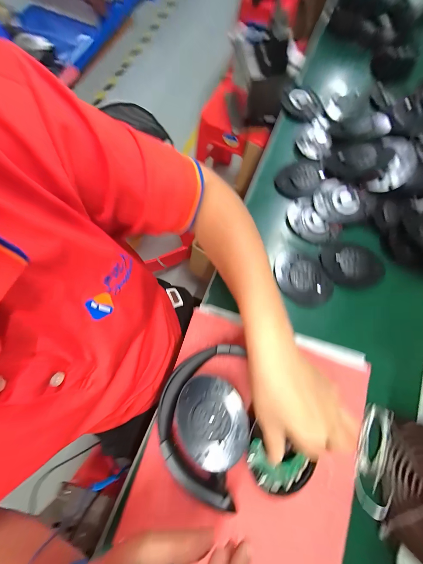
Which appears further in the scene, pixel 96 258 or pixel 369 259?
pixel 369 259

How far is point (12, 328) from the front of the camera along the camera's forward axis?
14.3 centimetres

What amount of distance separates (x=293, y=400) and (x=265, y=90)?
80.9 centimetres

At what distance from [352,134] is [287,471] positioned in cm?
48.9

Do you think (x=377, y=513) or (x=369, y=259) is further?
(x=369, y=259)

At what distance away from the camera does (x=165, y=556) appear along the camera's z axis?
5.45 inches

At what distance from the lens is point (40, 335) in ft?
0.524

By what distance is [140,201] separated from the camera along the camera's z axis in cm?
19.0

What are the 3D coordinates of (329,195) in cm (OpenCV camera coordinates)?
(17.7, -12.6, 31.2)

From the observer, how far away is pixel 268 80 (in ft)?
1.981

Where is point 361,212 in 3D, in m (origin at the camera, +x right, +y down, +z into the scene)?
(0.225, -0.101, 0.309)

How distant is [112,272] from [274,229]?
24.6cm

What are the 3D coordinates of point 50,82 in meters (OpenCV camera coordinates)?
(-0.105, -0.128, 0.141)

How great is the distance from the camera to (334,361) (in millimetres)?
250

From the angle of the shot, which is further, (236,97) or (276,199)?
(236,97)

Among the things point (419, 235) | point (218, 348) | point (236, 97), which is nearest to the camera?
point (218, 348)

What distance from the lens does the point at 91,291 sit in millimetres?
192

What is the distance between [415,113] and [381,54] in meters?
0.165

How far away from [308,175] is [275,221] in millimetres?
86

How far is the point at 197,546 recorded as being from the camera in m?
0.142

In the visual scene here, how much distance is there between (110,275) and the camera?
0.663 ft

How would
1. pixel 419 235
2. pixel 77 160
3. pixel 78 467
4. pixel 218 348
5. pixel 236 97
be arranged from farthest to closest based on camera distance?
pixel 236 97 > pixel 78 467 > pixel 419 235 > pixel 218 348 > pixel 77 160

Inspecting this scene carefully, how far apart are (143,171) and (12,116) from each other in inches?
3.20
